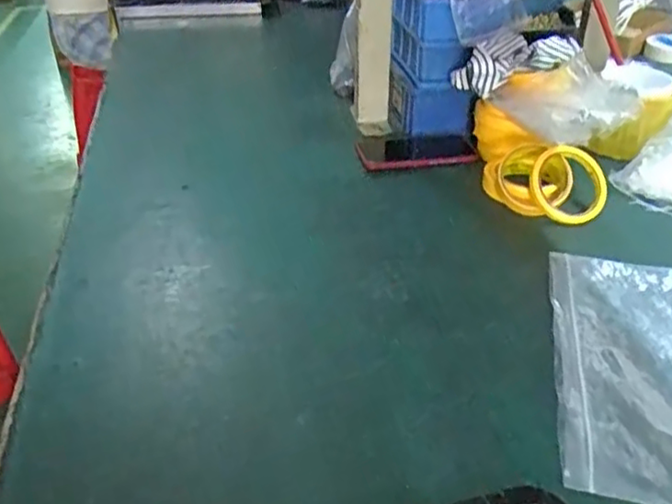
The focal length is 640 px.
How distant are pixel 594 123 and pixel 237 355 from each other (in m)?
0.514

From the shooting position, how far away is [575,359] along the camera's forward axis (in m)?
0.552

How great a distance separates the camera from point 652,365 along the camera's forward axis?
55.8 centimetres

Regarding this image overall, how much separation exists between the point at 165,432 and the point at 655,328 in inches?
17.78

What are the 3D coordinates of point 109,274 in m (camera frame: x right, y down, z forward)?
(-0.247, 0.025, 0.696)

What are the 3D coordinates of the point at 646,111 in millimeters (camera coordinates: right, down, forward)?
(425, -192, 873)

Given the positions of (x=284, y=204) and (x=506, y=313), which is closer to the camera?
(x=506, y=313)

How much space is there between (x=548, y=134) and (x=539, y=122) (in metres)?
0.019

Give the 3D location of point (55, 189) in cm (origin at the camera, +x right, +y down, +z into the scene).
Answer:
(-104.6, -23.5, 238.4)

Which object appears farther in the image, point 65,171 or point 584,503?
point 65,171

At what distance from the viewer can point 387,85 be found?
3.525 feet

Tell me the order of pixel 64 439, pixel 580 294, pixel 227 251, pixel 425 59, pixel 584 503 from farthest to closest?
pixel 425 59
pixel 227 251
pixel 580 294
pixel 64 439
pixel 584 503

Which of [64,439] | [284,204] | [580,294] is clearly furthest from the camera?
[284,204]

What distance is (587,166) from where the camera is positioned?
2.572 feet

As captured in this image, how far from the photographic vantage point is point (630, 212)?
781 mm

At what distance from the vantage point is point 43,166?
7.873ft

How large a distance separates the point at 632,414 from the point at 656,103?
21.23 inches

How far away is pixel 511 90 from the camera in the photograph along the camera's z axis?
83.3 cm

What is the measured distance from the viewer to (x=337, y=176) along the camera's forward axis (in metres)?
0.861

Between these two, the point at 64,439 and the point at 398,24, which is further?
the point at 398,24

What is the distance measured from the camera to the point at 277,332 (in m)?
0.592

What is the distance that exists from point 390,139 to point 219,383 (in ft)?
1.773

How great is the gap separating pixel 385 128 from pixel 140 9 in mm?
902
